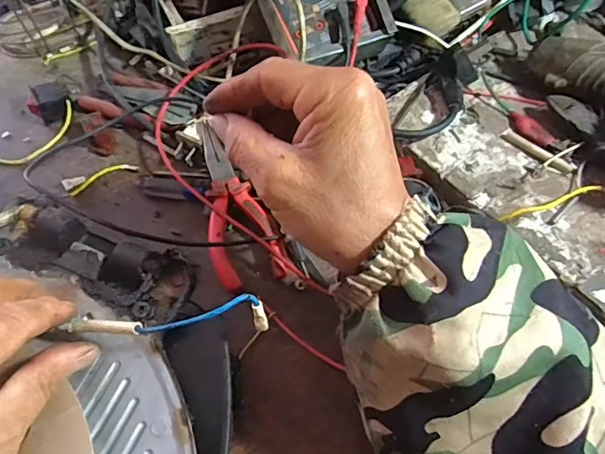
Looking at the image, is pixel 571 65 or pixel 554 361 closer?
pixel 554 361

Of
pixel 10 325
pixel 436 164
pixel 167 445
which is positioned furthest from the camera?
pixel 436 164

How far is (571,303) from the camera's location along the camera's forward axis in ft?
0.76

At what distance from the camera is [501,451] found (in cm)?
23.0

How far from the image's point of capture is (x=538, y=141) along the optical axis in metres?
0.40

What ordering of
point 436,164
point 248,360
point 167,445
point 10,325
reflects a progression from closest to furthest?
point 10,325 → point 167,445 → point 248,360 → point 436,164

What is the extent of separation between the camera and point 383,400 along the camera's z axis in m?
0.24

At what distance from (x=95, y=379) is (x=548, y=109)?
39.3 centimetres

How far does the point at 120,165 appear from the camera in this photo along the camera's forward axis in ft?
1.38

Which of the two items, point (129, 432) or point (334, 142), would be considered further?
point (129, 432)

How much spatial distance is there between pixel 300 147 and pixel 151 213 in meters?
0.21

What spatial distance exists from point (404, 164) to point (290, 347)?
17.5cm

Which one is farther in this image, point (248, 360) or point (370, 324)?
point (248, 360)

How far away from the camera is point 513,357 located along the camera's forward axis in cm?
21.5

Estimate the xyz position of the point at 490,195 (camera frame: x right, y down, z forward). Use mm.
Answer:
(144, -24, 373)

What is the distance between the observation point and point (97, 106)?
0.44 metres

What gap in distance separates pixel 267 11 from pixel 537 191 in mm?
260

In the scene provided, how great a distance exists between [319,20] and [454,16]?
0.14 meters

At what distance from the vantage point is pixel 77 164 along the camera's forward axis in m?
0.42

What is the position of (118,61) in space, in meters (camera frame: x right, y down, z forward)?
(-0.192, -0.172, 0.496)

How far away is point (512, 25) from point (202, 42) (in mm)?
307

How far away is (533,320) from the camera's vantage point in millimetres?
222

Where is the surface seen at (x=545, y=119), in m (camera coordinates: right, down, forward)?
(0.202, -0.089, 0.406)
